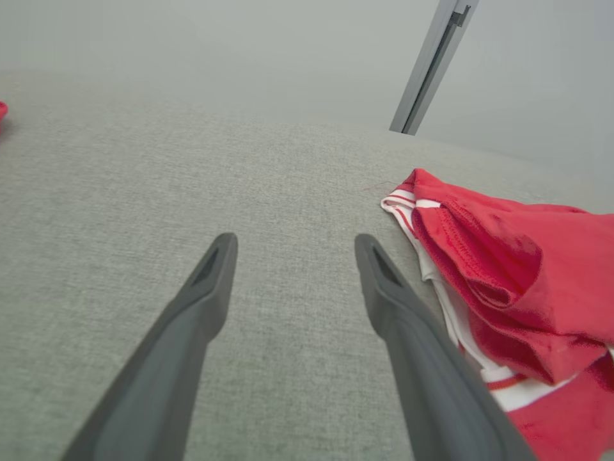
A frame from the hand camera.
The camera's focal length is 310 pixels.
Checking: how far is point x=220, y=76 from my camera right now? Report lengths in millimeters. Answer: 637 millimeters.
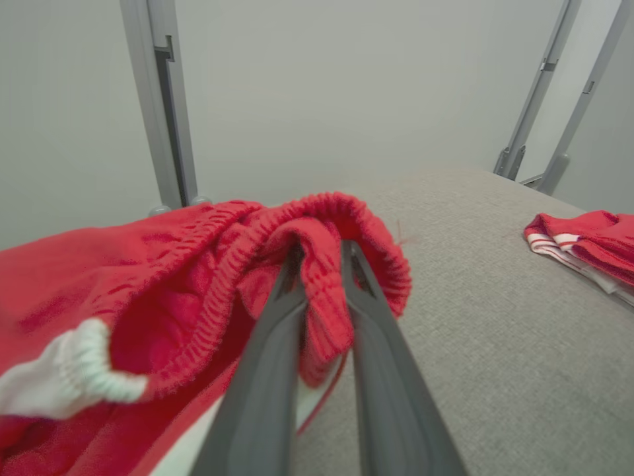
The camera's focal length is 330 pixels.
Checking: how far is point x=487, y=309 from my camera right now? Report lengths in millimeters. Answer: 235 millimeters.
